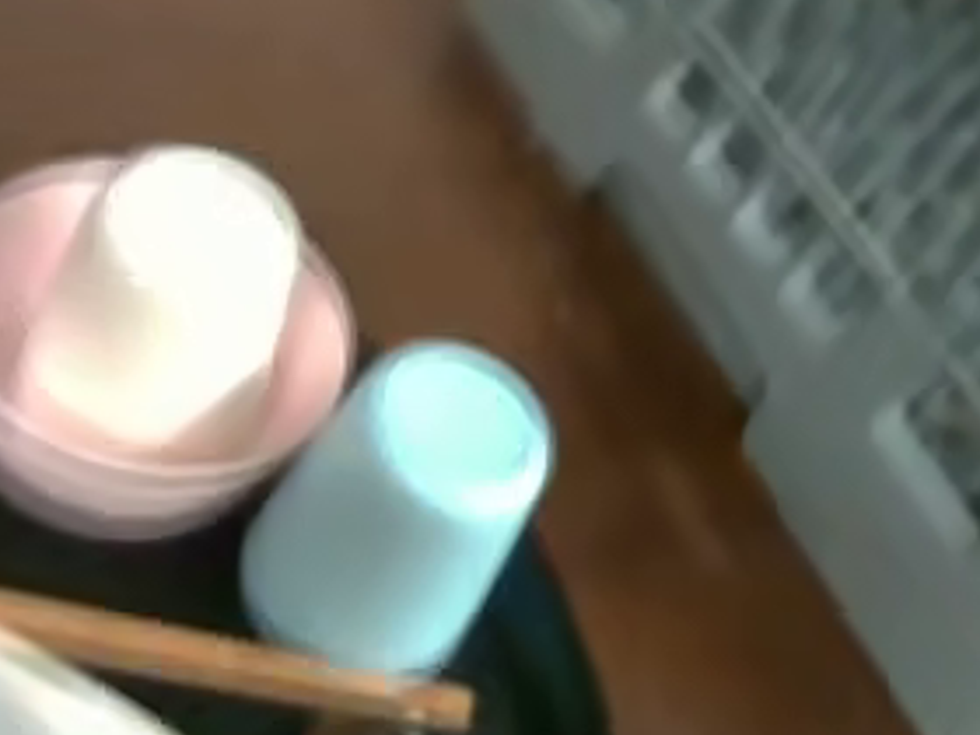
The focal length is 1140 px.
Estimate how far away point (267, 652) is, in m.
0.322
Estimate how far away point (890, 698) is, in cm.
44.6
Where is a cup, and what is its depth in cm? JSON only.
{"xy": [393, 519], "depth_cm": 29.9}
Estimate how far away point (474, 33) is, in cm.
62.9
